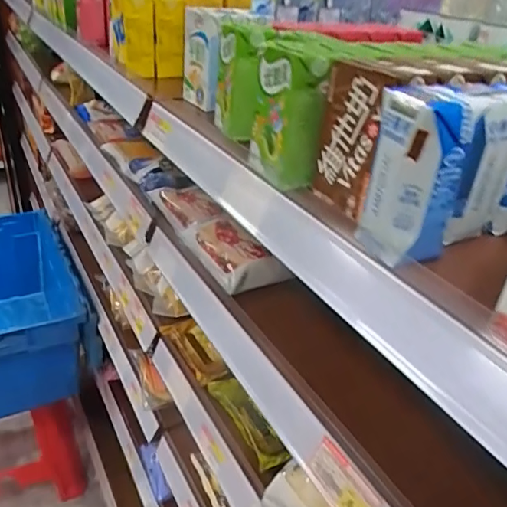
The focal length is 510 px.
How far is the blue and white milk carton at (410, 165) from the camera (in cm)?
31.5
